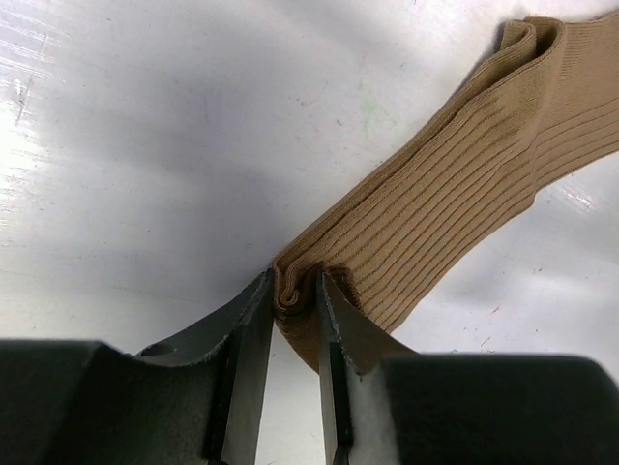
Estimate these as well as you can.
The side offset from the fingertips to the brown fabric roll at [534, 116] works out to 0.107 metres right.
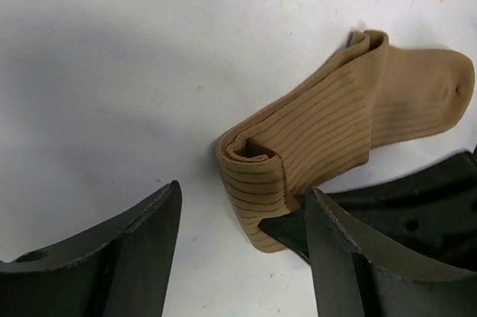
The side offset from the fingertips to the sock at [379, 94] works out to 0.093 metres right.
